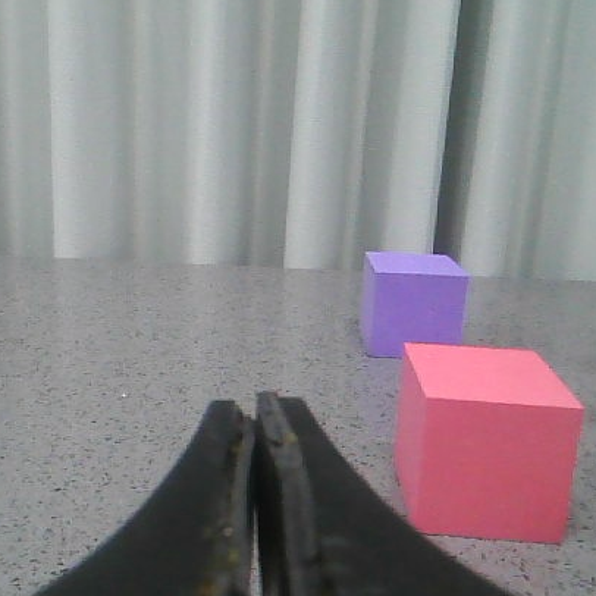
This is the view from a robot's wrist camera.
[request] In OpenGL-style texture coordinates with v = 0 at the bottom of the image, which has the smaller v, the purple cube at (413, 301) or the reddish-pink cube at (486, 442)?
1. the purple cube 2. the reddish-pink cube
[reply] 2. the reddish-pink cube
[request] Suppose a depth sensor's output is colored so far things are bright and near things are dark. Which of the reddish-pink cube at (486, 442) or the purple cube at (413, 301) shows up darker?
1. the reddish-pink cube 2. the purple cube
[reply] 1. the reddish-pink cube
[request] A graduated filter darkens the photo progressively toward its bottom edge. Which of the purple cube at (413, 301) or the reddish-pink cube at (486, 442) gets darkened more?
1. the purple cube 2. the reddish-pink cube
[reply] 2. the reddish-pink cube
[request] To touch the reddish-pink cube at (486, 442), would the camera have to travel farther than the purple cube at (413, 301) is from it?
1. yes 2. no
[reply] 2. no
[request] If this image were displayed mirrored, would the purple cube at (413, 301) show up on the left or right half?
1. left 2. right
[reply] 1. left
